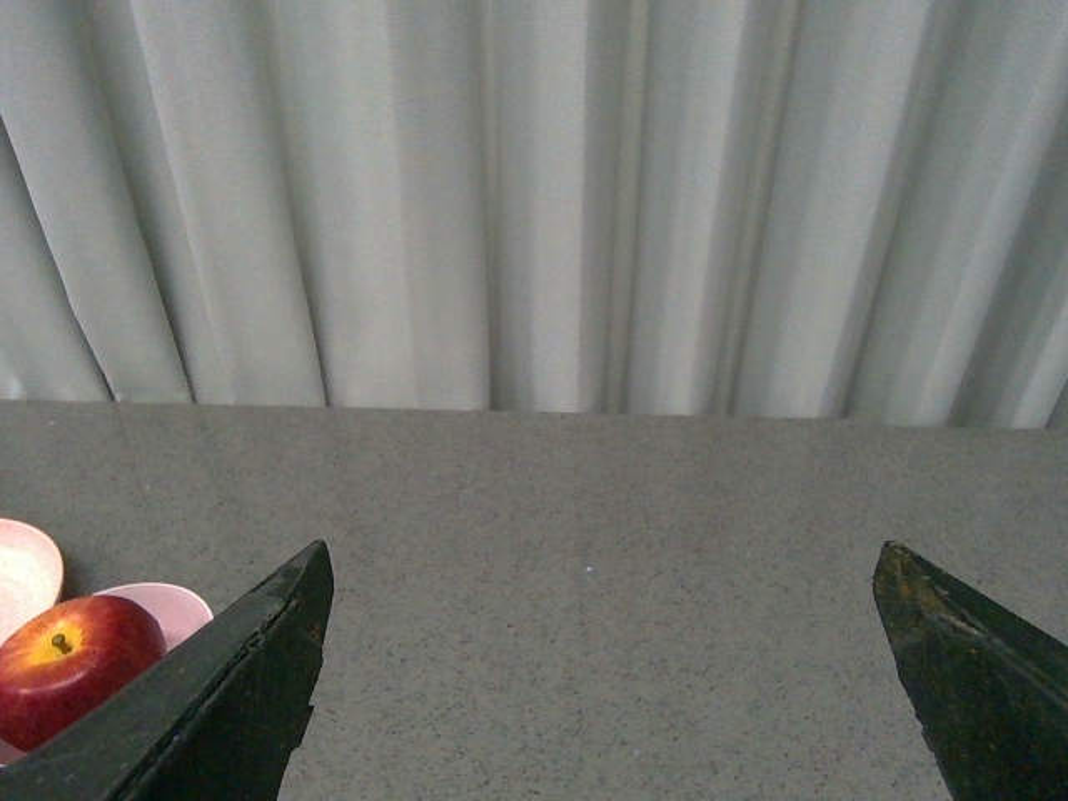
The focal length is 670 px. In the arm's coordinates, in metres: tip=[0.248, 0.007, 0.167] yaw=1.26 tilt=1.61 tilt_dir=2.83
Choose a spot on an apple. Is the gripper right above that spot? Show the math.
Apple: pixel (79, 651)
Spot straight below the gripper: below the picture
Error right in the picture ~ -0.238 m
Error up in the picture ~ 0.155 m
Picture right, in the arm's axes = (cos(yaw), sin(yaw)) = (cos(1.26), sin(1.26)) = (0.306, 0.952)
Picture up, in the arm's axes = (-sin(yaw), cos(yaw)) = (-0.952, 0.306)
Move = error right * picture right + error up * picture up = -0.238 * (0.306, 0.952) + 0.155 * (-0.952, 0.306) = (-0.220, -0.179) m
Goal = tip + move = (0.248, 0.007) + (-0.220, -0.179) = (0.028, -0.172) m
Distance to move = sqrt((-0.220)**2 + (-0.179)**2) = 0.284 m
Lined up (within 0.02 m)? 0.284 >= 0.02, so no
